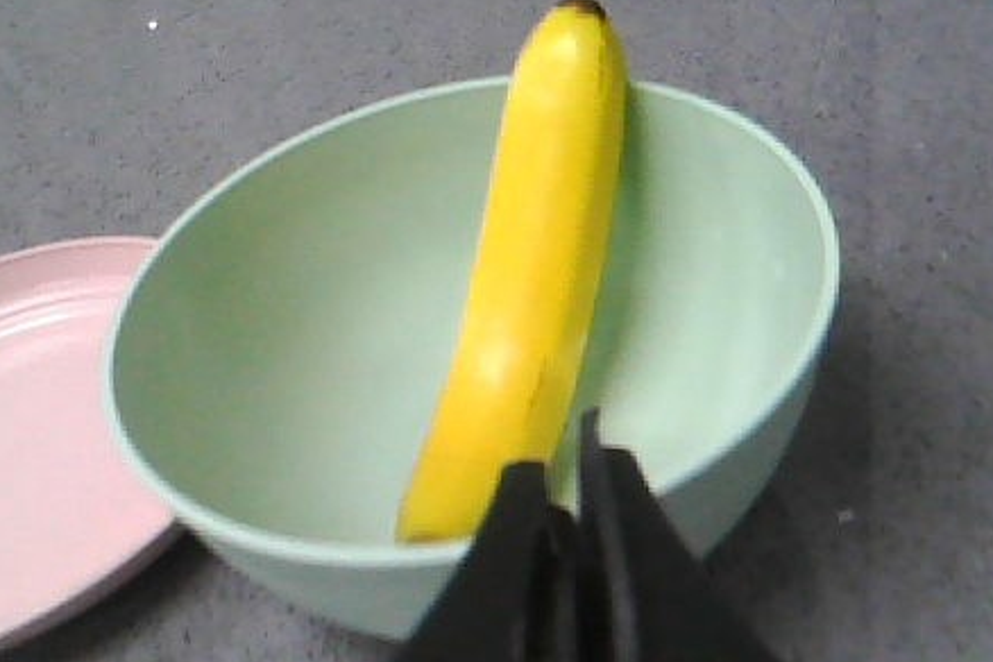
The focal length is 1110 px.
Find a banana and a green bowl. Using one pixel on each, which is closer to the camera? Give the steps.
Banana: at (504, 400), depth ≈ 33.3 cm
Green bowl: at (289, 320), depth ≈ 37.4 cm
Compare the depths: 33.3 < 37.4
Closer: banana
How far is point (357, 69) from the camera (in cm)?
61.4
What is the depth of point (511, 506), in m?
0.100
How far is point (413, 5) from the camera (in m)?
0.666
